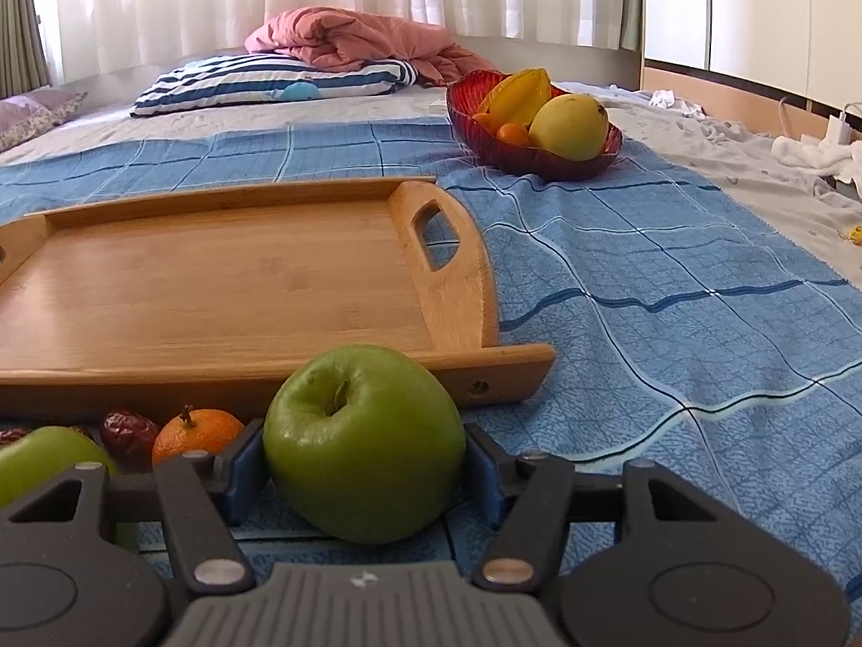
If depth keying removed only the more distant of the large green fruit at pixel (x=362, y=431) and the yellow pear-like fruit at pixel (x=568, y=126), would the yellow pear-like fruit at pixel (x=568, y=126) disappear from the picture?
yes
A list sorted from nearest to farthest from the camera puts the large green fruit at pixel (x=362, y=431) before the yellow pear-like fruit at pixel (x=568, y=126). Is that order wrong or correct?
correct
After rotating the frame by 180°, which direction from the yellow pear-like fruit at pixel (x=568, y=126), right or left, would you look to find the large green fruit at pixel (x=362, y=431)?
right
To group a napkin with the yellow pear-like fruit at pixel (x=568, y=126), which side of the photo, left or right, should it be placed on?
right
With y measured upward from the image's bottom edge, which of the large green fruit at pixel (x=362, y=431) or the yellow pear-like fruit at pixel (x=568, y=126) comes first when sorting by y descending?
the yellow pear-like fruit
